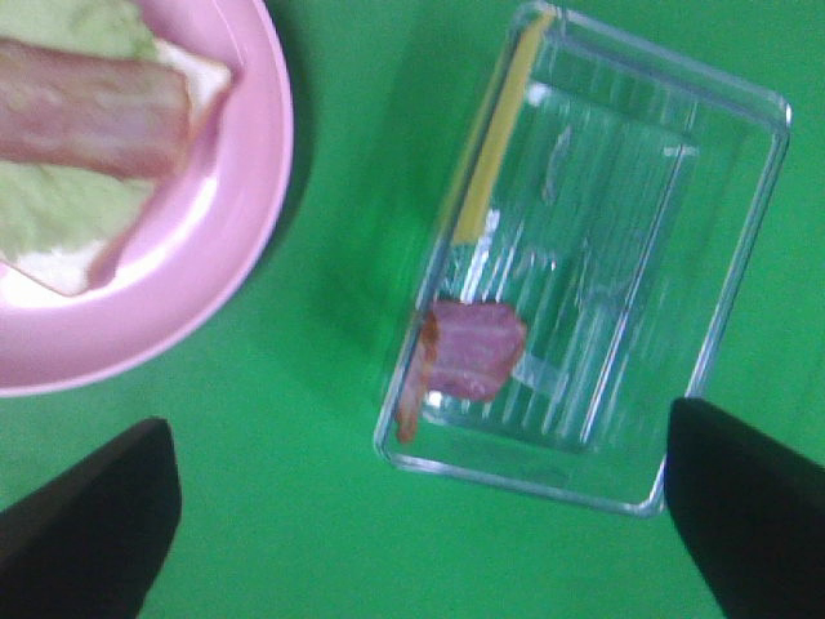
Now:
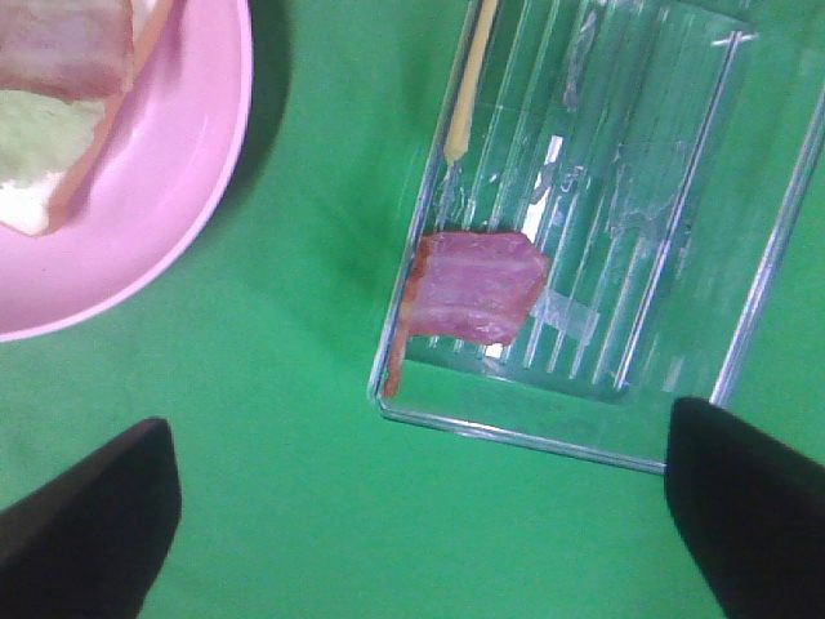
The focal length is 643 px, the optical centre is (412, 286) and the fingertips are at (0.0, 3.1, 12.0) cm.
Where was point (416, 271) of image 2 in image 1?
[425, 335]
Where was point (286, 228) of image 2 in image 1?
[298, 296]
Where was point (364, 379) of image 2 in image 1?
[362, 429]
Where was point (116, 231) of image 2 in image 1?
[145, 294]
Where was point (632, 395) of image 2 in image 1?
[595, 447]
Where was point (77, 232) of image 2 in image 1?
[110, 294]
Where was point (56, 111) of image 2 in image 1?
[108, 187]
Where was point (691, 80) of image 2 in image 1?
[646, 183]
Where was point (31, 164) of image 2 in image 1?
[79, 232]
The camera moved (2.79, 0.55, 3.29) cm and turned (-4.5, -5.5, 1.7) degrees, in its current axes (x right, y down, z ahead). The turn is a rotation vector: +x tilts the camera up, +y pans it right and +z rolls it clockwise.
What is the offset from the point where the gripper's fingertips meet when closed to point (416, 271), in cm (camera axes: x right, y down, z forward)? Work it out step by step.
Match in image 1: (425, 335)
Lens distortion: small
With the camera's turn undone = (425, 335) rotated by (4.5, 5.5, -1.7) degrees = (488, 283)
Parallax in x = 488 - 416 = 72 px
Pixels from centre = 488 - 412 = 76 px
Depth = (focal length · move right - pixels from centre · move ahead) / parallax = (643 · 2.79 - 76 · 3.29) / 72 = (1793.97 - 250.04) / 72 = 1543.93 / 72 = 21.4 cm
Right of the camera = (x - centre x) · depth / focal length = (416 - 412) · 21.4 / 643 = 0.1 cm
Down from the camera = (y - centre y) · depth / focal length = (271 - 286) · 21.4 / 643 = -0.5 cm
From the fingertips = (right, down, depth) - fingertips = (0.1, -0.5, 21.4) - (0.0, 3.1, 12.0) = (0.1, -3.6, 9.4) cm
Between the fingers? no
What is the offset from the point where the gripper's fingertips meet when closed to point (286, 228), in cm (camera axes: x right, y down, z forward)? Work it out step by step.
Match in image 1: (298, 296)
Lens distortion: small
With the camera's turn undone = (298, 296) rotated by (4.5, 5.5, -1.7) degrees = (360, 248)
Parallax in x = 360 - 286 = 74 px
Pixels from centre = 360 - 412 = -52 px
Depth = (focal length · move right - pixels from centre · move ahead) / parallax = (643 · 2.79 - (-52) · 3.29) / 74 = (1793.97 - (-171.08)) / 74 = 1965.05 / 74 = 26.6 cm
Right of the camera = (x - centre x) · depth / focal length = (286 - 412) · 26.6 / 643 = -5.2 cm
Down from the camera = (y - centre y) · depth / focal length = (228 - 286) · 26.6 / 643 = -2.4 cm
From the fingertips = (right, down, depth) - fingertips = (-5.2, -2.4, 26.6) - (0.0, 3.1, 12.0) = (-5.2, -5.5, 14.6) cm
Between the fingers? no
